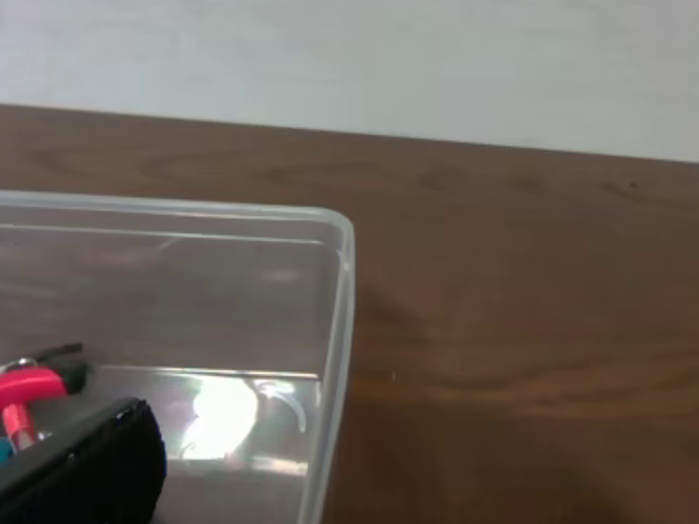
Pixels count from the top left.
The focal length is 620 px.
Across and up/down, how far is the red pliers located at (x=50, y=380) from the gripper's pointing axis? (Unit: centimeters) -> 17.1cm left and 10.2cm down.
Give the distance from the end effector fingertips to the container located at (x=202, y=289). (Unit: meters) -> About 0.234m.
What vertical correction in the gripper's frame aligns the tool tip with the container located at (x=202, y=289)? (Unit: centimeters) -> 8.2cm down.
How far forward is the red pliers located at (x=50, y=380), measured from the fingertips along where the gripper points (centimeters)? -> About 14.1cm.
